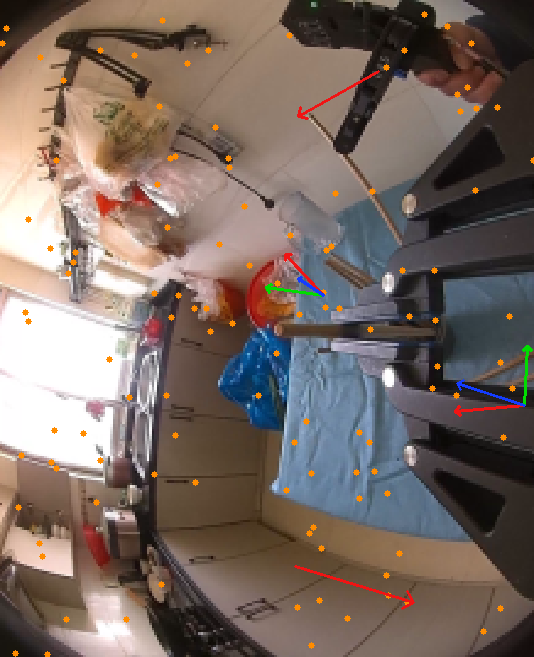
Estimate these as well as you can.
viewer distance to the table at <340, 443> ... 43 cm
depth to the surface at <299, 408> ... 53 cm
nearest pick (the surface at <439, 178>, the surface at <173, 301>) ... the surface at <439, 178>
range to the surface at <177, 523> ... 104 cm
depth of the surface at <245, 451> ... 144 cm
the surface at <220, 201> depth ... 76 cm
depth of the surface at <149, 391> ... 127 cm
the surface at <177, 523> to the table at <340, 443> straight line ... 126 cm
